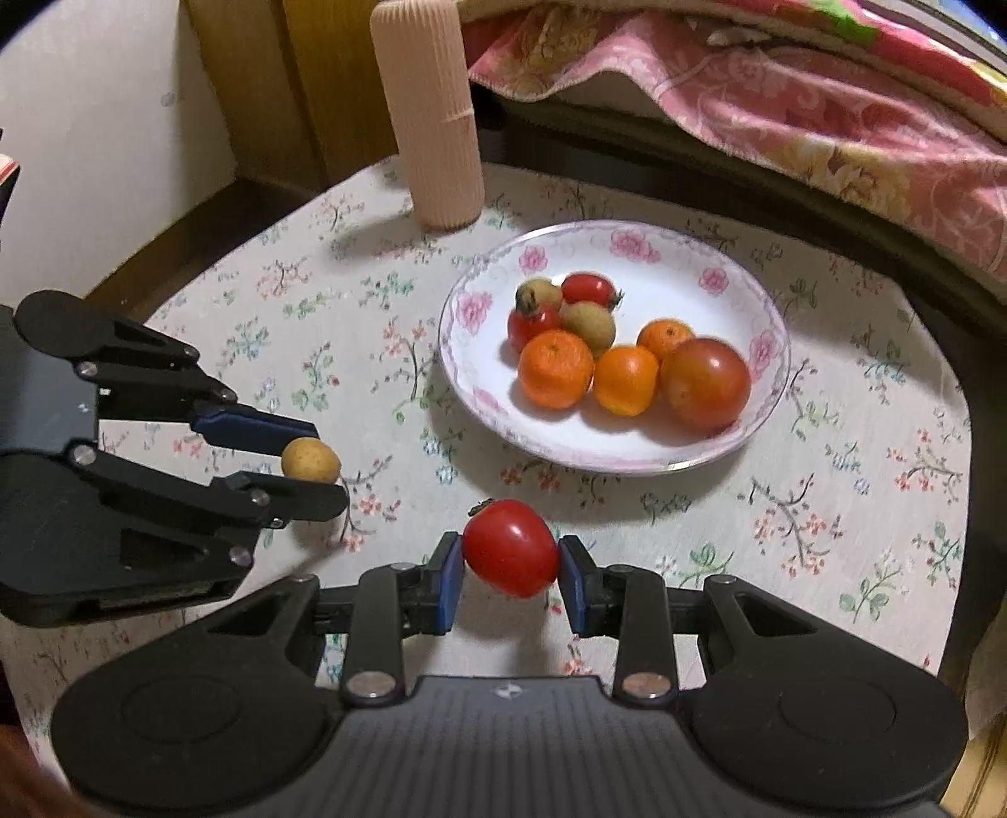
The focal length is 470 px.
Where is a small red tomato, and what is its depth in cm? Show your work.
Position in the image: (511, 547)
Opposite edges: (472, 509), (549, 586)
Size in the image = sqrt((549 - 472)^2 + (586 - 509)^2) = 109 px
Real size: about 3.3 cm
Distance from the camera = focal length * real size / size in the image = 470 * 3.3 / 109 = 14.2 cm
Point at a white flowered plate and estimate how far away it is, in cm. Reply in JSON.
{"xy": [739, 436], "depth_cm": 17.9}
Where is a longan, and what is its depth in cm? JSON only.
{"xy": [309, 460], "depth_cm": 17.0}
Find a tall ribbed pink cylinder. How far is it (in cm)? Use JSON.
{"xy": [435, 113], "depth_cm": 25.5}
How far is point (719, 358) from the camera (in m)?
0.185
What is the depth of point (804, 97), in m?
0.180
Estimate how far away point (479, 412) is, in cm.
19.9
